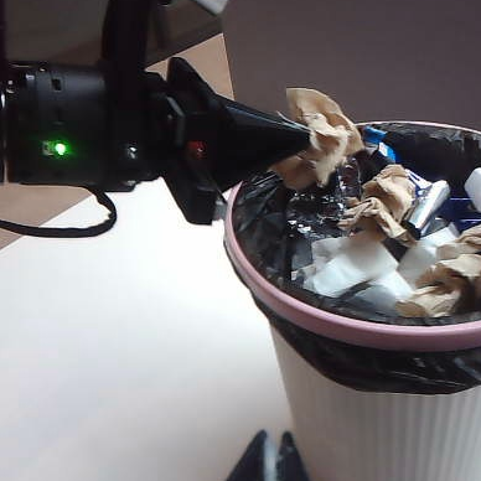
**From the tips of the fingers, how far is it to the trash can (inches)? Number only.**
10.9

